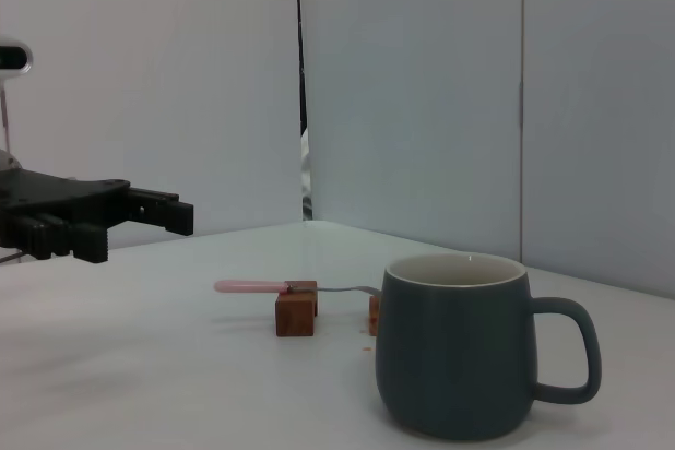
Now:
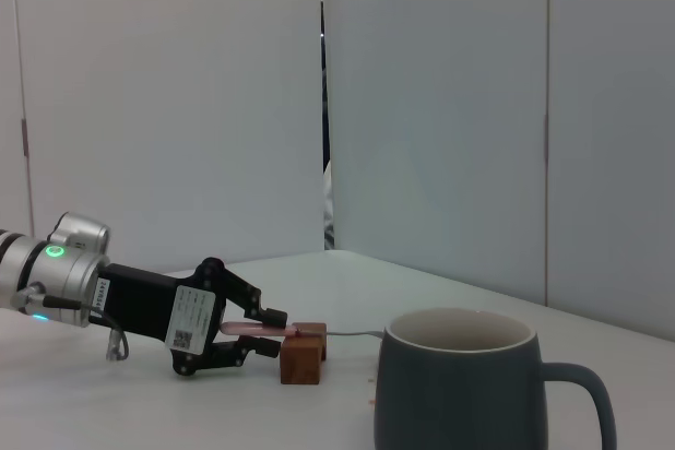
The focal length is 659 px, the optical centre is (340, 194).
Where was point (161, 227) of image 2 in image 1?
hidden
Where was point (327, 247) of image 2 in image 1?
[305, 218]
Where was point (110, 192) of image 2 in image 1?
[90, 163]
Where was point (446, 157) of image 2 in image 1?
[423, 125]
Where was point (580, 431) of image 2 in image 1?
[562, 368]
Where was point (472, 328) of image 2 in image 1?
[464, 270]
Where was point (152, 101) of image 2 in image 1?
[130, 71]
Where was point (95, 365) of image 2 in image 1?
[91, 325]
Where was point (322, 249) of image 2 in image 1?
[301, 220]
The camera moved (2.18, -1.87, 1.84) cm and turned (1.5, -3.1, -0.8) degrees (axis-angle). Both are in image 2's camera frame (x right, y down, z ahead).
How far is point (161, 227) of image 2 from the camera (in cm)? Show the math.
Match in image 1: hidden, so can't triangulate
Depth by eye ≈ 90.7 cm
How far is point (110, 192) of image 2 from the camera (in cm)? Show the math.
Match in image 1: (90, 163)
Lens distortion: small
Without the rotation = (90, 163) rotated by (-1.5, 3.1, 0.8) degrees = (131, 178)
Shift in x = 131 - 110 = 21 px
Pixels from centre = 131 - 340 = -209 px
Depth = (focal length * move right - pixels from centre * move ahead) / shift = (659 * 2.18 - (-209) * 1.84) / 21 = (1436.62 - (-384.56)) / 21 = 1821.18 / 21 = 86.7 cm
